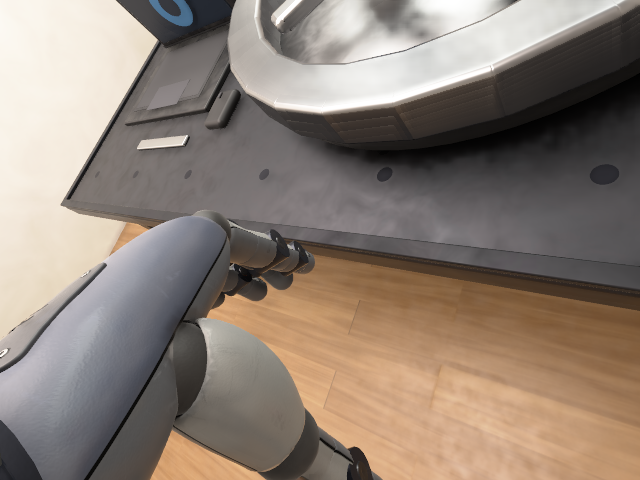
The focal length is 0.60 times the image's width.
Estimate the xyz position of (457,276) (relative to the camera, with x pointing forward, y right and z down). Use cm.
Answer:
(50.6, 17.9, 4.7)

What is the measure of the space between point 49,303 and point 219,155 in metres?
0.853

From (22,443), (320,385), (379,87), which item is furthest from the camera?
(320,385)

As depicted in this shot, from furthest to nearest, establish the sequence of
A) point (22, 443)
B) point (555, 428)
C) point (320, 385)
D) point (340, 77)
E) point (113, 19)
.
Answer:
point (113, 19) → point (320, 385) → point (555, 428) → point (340, 77) → point (22, 443)

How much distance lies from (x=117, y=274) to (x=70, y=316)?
16mm

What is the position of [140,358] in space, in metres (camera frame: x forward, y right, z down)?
(0.079, -0.037, 0.024)

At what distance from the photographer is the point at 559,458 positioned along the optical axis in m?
0.993

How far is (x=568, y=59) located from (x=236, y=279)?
1.308 ft

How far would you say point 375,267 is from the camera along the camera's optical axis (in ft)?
5.066

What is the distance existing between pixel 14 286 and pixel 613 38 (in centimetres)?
307.3

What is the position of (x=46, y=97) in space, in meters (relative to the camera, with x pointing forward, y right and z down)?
(2.476, -1.741, -0.907)

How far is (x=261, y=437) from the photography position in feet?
0.330

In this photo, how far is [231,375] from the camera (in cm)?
9.4

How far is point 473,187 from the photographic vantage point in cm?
50.6

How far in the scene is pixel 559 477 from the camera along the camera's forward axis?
977mm

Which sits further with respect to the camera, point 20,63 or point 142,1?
point 20,63

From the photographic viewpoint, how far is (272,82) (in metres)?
0.638

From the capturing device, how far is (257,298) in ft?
0.744

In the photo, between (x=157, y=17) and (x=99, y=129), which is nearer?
(x=157, y=17)

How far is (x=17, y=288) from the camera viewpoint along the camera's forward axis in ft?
8.094

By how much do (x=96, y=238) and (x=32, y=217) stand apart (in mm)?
407

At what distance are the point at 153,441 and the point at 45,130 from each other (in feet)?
10.034

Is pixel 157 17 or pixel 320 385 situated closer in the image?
pixel 157 17
